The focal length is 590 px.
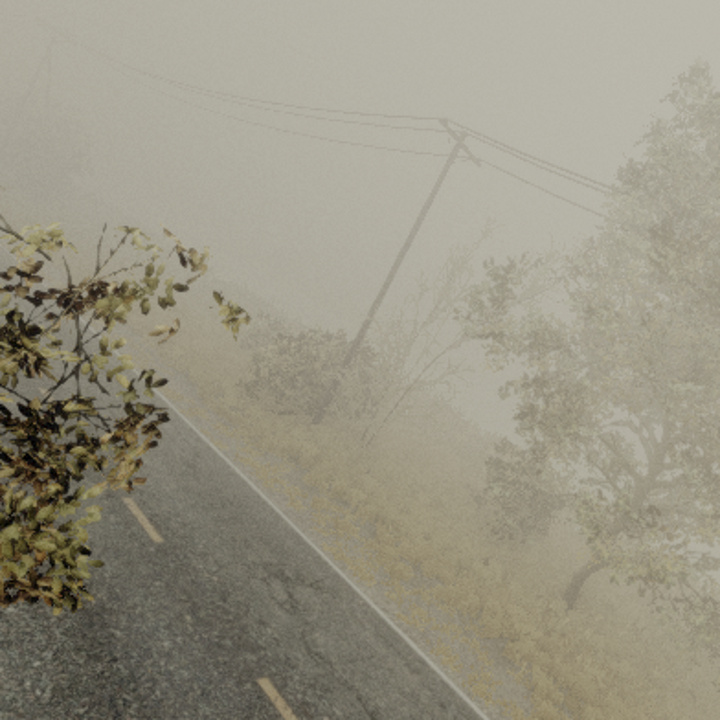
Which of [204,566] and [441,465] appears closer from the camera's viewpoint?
[204,566]

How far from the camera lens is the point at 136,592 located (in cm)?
942

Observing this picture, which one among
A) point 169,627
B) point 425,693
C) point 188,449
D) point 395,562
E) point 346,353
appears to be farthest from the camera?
point 346,353

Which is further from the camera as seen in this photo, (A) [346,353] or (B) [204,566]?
(A) [346,353]

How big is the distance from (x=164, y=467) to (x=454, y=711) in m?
8.23

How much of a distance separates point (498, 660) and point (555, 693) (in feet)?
4.38

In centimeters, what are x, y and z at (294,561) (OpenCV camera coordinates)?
(-129, 424, 1229)

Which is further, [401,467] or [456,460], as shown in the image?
[456,460]

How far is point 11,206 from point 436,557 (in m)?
34.6

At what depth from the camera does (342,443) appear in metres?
21.9

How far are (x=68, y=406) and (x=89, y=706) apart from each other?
15.0ft

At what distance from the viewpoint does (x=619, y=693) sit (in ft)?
41.6

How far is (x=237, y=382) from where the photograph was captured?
23.1 meters

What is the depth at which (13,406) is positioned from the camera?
45.6ft

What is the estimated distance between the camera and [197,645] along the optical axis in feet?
28.7

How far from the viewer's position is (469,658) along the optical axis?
38.2 ft

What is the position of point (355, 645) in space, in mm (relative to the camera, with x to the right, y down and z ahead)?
(-40, 5112, 10225)

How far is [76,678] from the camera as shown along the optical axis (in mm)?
7518

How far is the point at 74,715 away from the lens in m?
7.02

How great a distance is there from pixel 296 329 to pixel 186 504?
23.2 metres

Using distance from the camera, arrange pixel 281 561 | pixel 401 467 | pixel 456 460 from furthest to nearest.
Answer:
pixel 456 460
pixel 401 467
pixel 281 561

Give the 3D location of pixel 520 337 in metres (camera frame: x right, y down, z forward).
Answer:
(4.66, -0.61, 16.41)
